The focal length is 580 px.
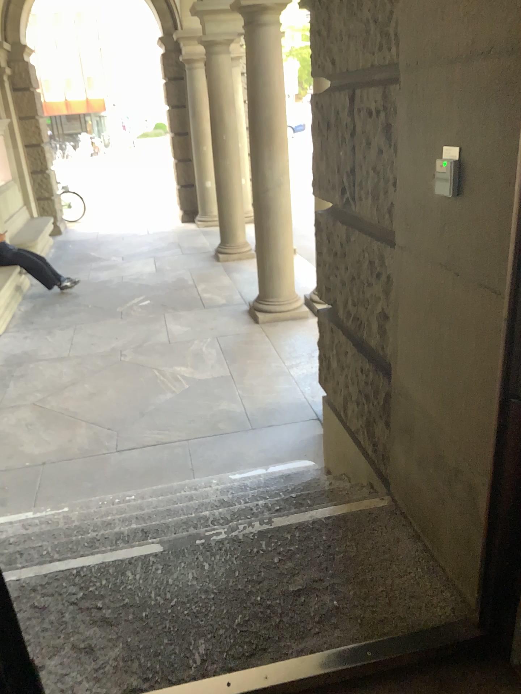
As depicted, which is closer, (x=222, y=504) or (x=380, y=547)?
(x=380, y=547)

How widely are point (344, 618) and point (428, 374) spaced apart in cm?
75

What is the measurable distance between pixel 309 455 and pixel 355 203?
2004mm

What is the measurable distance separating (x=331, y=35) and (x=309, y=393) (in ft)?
9.67

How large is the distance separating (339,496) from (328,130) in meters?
1.49

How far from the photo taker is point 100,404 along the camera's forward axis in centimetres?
478

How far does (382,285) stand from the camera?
6.95ft

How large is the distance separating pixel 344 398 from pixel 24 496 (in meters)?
2.19

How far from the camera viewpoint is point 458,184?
1407mm

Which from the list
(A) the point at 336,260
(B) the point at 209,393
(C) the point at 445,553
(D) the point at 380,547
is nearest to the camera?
(C) the point at 445,553

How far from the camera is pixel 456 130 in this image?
54.5 inches

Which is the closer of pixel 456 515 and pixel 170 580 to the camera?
pixel 456 515

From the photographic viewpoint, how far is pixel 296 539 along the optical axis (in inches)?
78.1

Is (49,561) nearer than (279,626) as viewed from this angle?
No

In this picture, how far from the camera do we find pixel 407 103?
64.3 inches

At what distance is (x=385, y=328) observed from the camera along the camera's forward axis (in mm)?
2129

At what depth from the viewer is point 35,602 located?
184 cm

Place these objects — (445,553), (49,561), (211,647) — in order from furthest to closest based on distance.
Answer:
(49,561) > (445,553) > (211,647)

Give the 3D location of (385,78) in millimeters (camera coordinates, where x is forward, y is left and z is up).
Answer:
(1863, -404, 836)

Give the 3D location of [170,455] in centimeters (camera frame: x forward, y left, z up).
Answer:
(397, 60, -79)

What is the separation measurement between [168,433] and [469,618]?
2923mm

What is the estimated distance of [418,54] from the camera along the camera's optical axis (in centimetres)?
153

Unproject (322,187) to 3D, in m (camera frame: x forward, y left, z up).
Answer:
(2.44, -0.27, 0.64)
